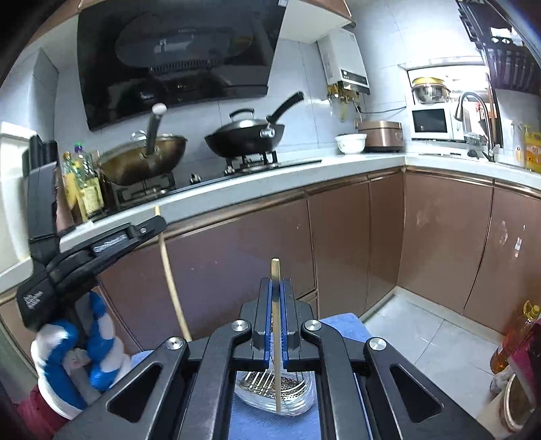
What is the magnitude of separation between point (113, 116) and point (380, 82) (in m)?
1.70

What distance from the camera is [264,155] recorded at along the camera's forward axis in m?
0.75

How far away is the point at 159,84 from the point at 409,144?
4.992 ft

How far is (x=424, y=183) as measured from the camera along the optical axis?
2.400 ft

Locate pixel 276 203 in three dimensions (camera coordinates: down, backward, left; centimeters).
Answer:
(-6.5, -50.8, -0.3)

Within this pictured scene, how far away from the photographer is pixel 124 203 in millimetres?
559

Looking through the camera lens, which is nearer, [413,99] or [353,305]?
[353,305]

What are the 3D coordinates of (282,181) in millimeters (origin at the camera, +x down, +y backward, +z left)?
(-117, -493, -18)

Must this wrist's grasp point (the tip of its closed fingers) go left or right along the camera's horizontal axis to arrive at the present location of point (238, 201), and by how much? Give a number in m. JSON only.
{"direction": "left", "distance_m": 0.082}

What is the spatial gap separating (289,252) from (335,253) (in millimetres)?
191

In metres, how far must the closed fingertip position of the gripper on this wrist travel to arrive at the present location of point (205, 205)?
0.33

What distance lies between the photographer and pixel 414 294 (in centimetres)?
91.6

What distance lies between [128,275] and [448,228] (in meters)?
1.12

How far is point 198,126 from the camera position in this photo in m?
0.86

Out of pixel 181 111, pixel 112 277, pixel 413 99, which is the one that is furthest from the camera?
pixel 413 99

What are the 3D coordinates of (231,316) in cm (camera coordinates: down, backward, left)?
(23.3, -51.8, 11.7)

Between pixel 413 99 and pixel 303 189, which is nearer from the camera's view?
pixel 303 189

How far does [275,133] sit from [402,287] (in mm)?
1022

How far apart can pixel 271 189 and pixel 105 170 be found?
526mm

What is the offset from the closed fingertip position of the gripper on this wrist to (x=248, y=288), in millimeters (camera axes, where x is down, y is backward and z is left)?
(116, -397, 70)

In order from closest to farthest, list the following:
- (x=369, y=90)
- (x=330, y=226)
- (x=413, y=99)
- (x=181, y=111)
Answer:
(x=330, y=226), (x=181, y=111), (x=413, y=99), (x=369, y=90)

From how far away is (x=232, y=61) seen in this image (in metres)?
0.67

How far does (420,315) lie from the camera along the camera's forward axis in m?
0.85

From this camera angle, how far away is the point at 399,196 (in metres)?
0.82

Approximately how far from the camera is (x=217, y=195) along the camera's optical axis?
1.392 feet

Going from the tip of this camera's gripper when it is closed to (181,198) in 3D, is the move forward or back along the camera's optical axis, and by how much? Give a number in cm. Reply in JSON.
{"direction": "forward", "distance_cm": 25.8}

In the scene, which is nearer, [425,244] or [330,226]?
[330,226]
